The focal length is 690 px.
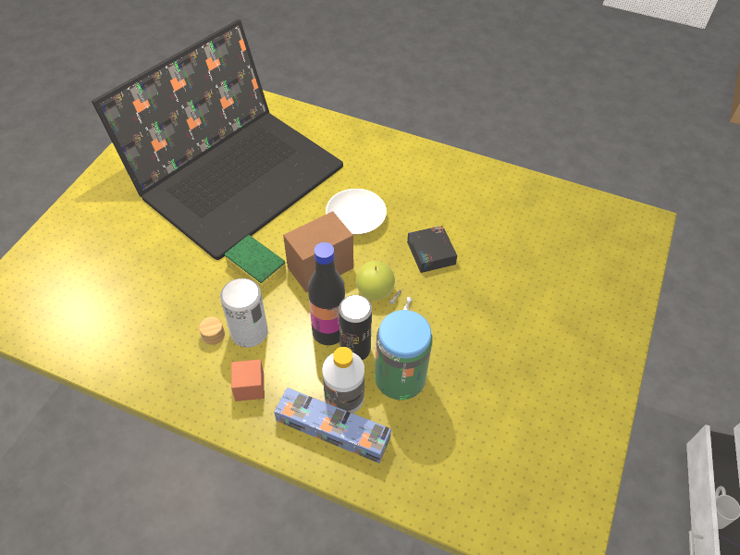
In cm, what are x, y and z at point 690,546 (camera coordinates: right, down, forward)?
(85.1, 71.4, 182.1)

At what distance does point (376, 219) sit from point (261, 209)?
0.231m

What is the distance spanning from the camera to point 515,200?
1419mm

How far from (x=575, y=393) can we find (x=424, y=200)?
1.633 feet

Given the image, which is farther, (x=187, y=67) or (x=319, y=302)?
(x=187, y=67)

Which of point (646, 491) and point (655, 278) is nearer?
point (655, 278)

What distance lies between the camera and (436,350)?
120.3 centimetres

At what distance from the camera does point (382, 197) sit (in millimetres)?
1417

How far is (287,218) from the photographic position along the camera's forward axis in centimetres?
137.8

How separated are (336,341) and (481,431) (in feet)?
0.953

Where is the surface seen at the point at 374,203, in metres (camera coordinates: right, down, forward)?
(0.008, -0.151, 1.389)

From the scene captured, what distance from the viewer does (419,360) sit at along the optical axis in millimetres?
1043

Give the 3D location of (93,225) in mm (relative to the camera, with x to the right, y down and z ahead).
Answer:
(-548, -104, 1360)

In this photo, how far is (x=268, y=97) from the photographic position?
1599 millimetres

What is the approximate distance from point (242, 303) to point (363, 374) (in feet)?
0.744

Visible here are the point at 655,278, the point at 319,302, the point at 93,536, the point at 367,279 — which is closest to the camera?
the point at 319,302

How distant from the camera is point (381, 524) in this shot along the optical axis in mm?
1921

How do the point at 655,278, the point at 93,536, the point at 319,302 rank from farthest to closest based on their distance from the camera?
the point at 93,536 → the point at 655,278 → the point at 319,302

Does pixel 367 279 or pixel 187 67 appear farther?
pixel 187 67

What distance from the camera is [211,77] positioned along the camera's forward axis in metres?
1.405

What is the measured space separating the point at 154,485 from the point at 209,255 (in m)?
0.971

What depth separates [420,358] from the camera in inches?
40.99

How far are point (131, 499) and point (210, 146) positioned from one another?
1.085m
